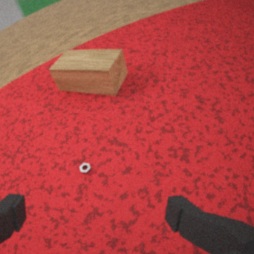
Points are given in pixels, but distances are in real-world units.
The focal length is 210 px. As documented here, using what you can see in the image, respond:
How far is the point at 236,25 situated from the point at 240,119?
0.269 metres

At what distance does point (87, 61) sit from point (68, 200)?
6.67 inches

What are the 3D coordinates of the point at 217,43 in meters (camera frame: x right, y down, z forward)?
(0.160, -0.141, 0.313)

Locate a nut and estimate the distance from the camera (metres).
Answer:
(84, 166), 0.197 metres

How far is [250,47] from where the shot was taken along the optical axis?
29.7cm

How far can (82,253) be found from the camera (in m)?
0.144

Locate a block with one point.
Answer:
(90,71)

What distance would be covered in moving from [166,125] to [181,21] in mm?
283

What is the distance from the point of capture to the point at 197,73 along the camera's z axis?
267 mm

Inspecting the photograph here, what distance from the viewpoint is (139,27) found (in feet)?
1.274

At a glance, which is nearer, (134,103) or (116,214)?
(116,214)

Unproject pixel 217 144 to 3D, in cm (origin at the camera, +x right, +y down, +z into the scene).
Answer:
(9.1, 1.6, 19.4)

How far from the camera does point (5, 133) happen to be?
251 mm

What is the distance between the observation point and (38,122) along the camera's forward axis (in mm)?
253

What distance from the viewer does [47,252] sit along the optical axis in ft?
0.478

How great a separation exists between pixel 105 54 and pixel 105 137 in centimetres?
11.1

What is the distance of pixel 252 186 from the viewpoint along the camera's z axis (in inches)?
6.32
